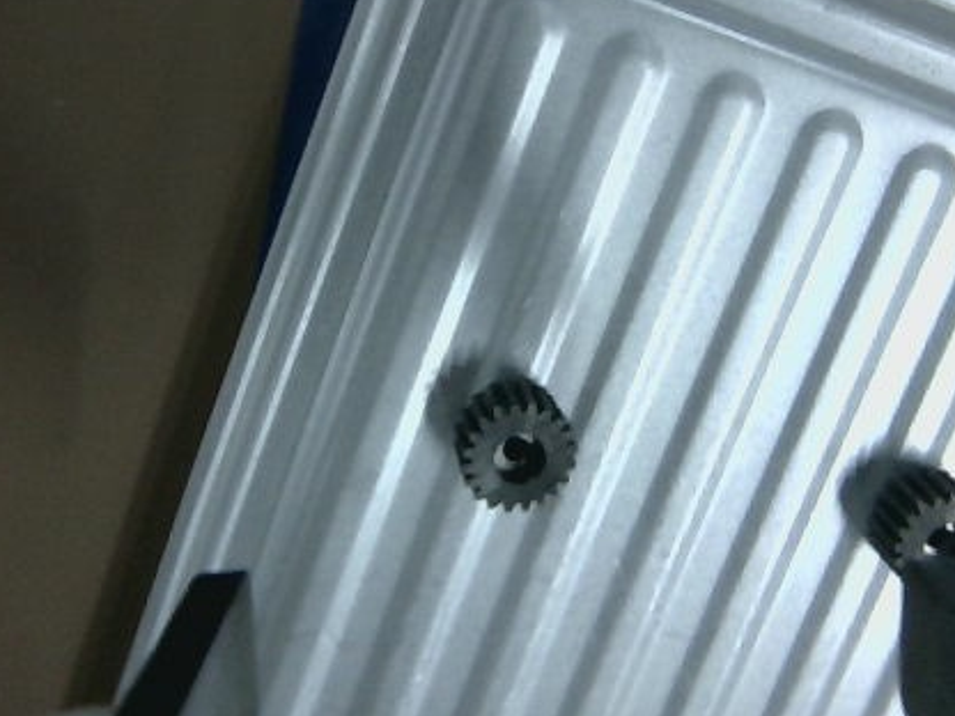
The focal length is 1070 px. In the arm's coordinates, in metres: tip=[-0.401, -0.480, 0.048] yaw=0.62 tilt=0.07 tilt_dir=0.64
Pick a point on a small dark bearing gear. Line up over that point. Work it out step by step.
Small dark bearing gear: pixel (515, 434)
Spot straight below the gripper: (544, 502)
Error right in the picture ~ -0.005 m
Error up in the picture ~ 0.012 m
Picture right, in the arm's axes = (cos(yaw), sin(yaw)) = (cos(0.62), sin(0.62)) = (0.814, 0.581)
Picture up, in the arm's axes = (-sin(yaw), cos(yaw)) = (-0.581, 0.814)
Move = error right * picture right + error up * picture up = -0.005 * (0.814, 0.581) + 0.012 * (-0.581, 0.814) = (-0.011, 0.007) m
Goal = tip + move = (-0.401, -0.480) + (-0.011, 0.007) = (-0.412, -0.473) m
Distance to move = sqrt((-0.011)**2 + 0.007**2) = 0.013 m
Lined up before moving (within 0.02 m)? 0.013 < 0.02, so yes
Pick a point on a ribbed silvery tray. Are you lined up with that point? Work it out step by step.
Ribbed silvery tray: pixel (666, 154)
Spot straight below the gripper: (544, 502)
Error right in the picture ~ 0.024 m
Error up in the picture ~ 0.063 m
Picture right, in the arm's axes = (cos(yaw), sin(yaw)) = (cos(0.62), sin(0.62)) = (0.814, 0.581)
Picture up, in the arm's axes = (-sin(yaw), cos(yaw)) = (-0.581, 0.814)
Move = error right * picture right + error up * picture up = 0.024 * (0.814, 0.581) + 0.063 * (-0.581, 0.814) = (-0.017, 0.065) m
Goal = tip + move = (-0.401, -0.480) + (-0.017, 0.065) = (-0.418, -0.415) m
Distance to move = sqrt((-0.017)**2 + 0.065**2) = 0.067 m
Lined up (within 0.02 m)? 0.067 >= 0.02, so no
